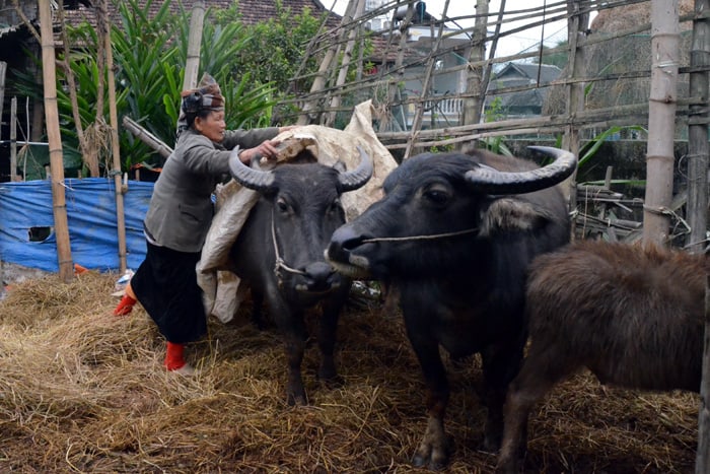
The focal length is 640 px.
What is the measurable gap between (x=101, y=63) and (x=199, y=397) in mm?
4454

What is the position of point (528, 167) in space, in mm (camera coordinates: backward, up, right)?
(-3820, 410, 1033)

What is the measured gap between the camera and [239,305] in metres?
4.74

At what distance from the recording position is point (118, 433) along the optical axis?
341 cm

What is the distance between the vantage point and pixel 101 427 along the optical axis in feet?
11.5

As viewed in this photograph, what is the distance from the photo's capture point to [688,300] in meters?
2.42

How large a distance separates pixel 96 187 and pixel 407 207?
4.95m

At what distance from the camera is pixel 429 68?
721cm

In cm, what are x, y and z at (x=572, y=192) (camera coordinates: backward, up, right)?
(-506, 35, 171)

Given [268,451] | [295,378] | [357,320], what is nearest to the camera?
[268,451]

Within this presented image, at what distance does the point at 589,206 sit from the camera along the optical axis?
16.8 ft

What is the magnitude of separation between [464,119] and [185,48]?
449 cm

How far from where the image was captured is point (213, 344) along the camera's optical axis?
4699mm

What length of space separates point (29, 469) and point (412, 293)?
2.05 metres

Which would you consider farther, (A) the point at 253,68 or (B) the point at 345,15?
(A) the point at 253,68

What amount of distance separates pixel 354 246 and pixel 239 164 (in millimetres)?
1316

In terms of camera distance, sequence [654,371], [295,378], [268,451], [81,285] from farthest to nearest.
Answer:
1. [81,285]
2. [295,378]
3. [268,451]
4. [654,371]

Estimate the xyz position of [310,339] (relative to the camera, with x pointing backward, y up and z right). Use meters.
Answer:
(-4.75, -0.76, -0.33)

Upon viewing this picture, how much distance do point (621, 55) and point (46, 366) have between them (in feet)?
19.1

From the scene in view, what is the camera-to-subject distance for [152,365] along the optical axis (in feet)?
14.4

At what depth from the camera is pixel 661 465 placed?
3043 millimetres

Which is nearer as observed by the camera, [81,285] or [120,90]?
[81,285]

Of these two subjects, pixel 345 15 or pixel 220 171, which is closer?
pixel 220 171
